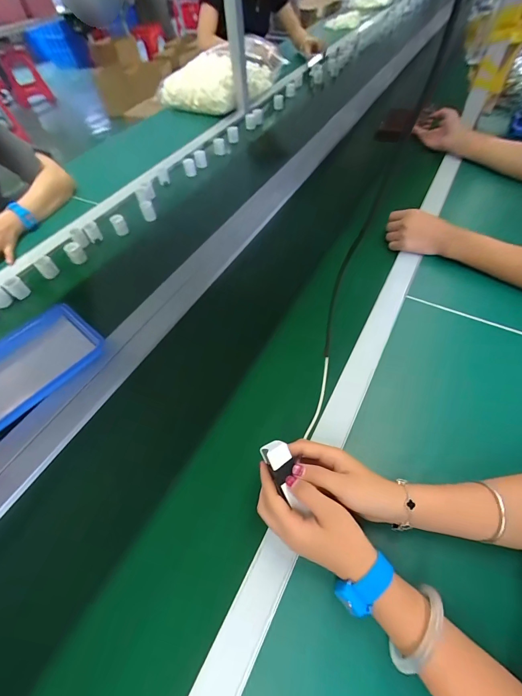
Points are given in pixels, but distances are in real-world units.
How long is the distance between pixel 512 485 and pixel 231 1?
4.156 feet

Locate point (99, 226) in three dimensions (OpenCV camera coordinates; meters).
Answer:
(-0.386, -0.290, 0.742)

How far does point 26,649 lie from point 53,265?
2.228ft

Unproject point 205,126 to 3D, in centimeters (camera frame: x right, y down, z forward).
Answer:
(-20.2, -80.4, 112.4)

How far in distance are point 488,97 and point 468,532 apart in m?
1.049

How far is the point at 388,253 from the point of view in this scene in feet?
2.097

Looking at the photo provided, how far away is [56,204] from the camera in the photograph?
0.792 metres

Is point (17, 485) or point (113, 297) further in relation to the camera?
point (113, 297)

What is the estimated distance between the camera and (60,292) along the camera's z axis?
0.692 meters

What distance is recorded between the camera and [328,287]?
1.145 metres

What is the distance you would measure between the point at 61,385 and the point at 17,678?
1.462 feet

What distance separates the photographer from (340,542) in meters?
0.290

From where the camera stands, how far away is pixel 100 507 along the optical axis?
2.282ft

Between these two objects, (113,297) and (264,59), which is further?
(264,59)

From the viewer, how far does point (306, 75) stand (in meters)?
1.242

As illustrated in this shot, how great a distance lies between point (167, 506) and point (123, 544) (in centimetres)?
37.6

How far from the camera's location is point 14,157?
0.738m

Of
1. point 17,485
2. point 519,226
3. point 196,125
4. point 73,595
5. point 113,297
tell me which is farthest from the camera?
point 196,125

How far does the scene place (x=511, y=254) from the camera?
0.532 meters

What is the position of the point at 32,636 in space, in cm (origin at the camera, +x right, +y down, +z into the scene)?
(-38.1, 48.2, 51.6)

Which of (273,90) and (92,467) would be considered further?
(273,90)

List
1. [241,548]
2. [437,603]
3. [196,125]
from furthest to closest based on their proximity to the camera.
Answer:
[196,125] > [241,548] > [437,603]

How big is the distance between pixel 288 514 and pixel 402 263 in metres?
0.509
